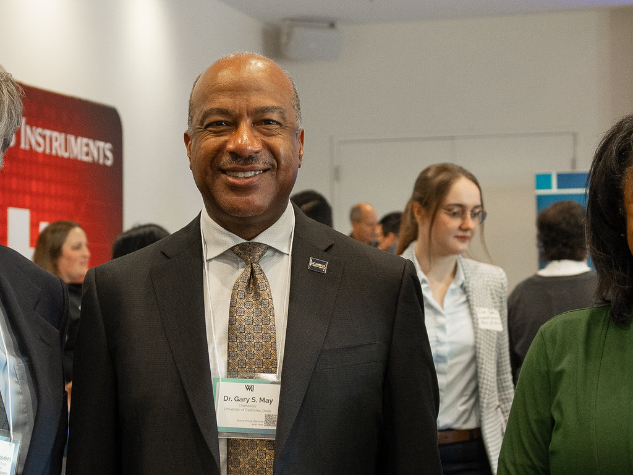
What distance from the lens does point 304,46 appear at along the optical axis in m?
9.85

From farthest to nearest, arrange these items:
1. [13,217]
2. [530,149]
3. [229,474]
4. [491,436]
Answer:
[530,149] > [13,217] > [491,436] > [229,474]

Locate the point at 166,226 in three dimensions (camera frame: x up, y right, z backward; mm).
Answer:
(76, -1065, -7929)

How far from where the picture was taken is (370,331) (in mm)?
1867

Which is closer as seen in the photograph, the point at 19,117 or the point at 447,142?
the point at 19,117

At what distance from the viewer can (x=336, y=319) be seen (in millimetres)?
1857

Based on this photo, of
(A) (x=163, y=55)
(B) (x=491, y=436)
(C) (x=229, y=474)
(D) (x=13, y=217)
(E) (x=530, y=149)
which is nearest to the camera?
(C) (x=229, y=474)

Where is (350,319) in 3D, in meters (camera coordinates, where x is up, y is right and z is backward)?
(-0.14, 0.06, -1.86)

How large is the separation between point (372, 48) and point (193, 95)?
8.31 m

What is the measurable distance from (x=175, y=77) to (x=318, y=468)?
655 cm

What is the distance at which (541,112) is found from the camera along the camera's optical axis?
31.9 feet

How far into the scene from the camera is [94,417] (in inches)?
72.4

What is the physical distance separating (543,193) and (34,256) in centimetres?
412

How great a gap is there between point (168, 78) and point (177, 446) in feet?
21.0

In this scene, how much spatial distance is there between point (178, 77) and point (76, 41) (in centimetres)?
153

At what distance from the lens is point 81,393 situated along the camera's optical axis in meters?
1.87

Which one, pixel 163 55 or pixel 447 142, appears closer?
pixel 163 55

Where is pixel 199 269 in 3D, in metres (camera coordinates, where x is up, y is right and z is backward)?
(-0.06, -0.20, -1.93)

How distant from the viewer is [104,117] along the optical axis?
270 inches

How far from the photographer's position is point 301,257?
1922 mm

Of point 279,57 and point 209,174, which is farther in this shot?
point 279,57

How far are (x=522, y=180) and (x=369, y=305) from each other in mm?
8128

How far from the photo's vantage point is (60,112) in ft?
20.8
